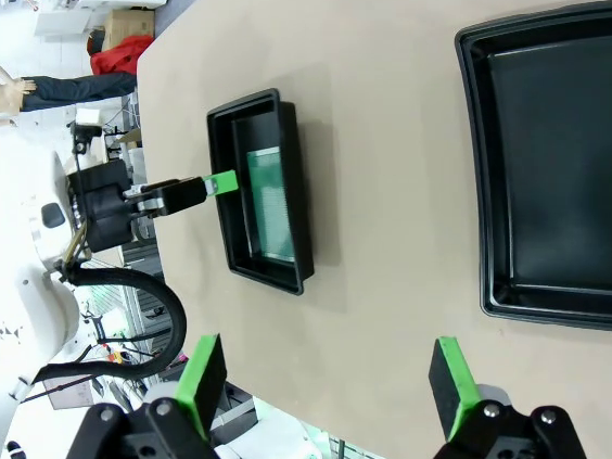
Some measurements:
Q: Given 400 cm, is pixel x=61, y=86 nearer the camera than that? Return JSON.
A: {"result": true}
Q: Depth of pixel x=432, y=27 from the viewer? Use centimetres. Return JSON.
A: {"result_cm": 25.4}
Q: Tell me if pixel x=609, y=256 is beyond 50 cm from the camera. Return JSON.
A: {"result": false}
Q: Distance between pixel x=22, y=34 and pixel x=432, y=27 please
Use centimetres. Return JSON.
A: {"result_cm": 354.3}
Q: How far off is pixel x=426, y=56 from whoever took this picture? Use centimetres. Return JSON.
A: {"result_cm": 26.3}
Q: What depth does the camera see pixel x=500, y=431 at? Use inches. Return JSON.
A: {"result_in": 3.2}
